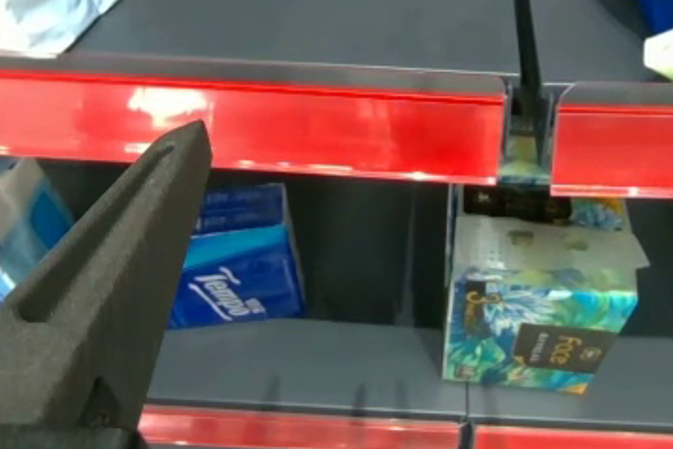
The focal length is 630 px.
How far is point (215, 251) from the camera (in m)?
0.535
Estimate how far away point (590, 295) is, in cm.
44.4
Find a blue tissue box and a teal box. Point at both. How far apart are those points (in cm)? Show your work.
Blue tissue box: pixel (240, 278), depth ≈ 56.4 cm
Teal box: pixel (541, 276), depth ≈ 44.9 cm
Gap in the image plane ≈ 24.6 cm
Depth gap = 56.4 − 44.9 = 11.5 cm
Distance = √(gap in the image plane² + depth gap²) = √(24.6² + 11.5²) = 27.2 cm
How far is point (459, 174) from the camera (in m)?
0.248
